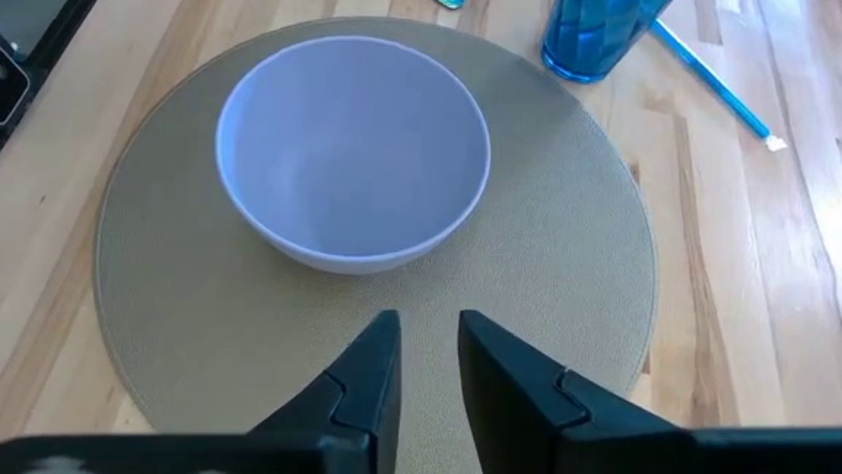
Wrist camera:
Query: to get to the blue stick at (774, 143), which way does the gripper go and how far on each axis
Measure in cm.
Result: 30.3 to the right, then 0.4 up, then 30.0 forward
Query: Give me the side offset to the bowl at (353, 143), measured from the fingertips. Measure in cm.
Result: 3.9 to the left
Query: What vertical correction in the tool frame aligns the tool tip with the bowl at (353, 143), in cm?
Result: 1.2 up
Query: how far do the fingers have to go forward to get to the bowl at (353, 143)
Measure in cm. Leave out the unit.
Result: 23.4
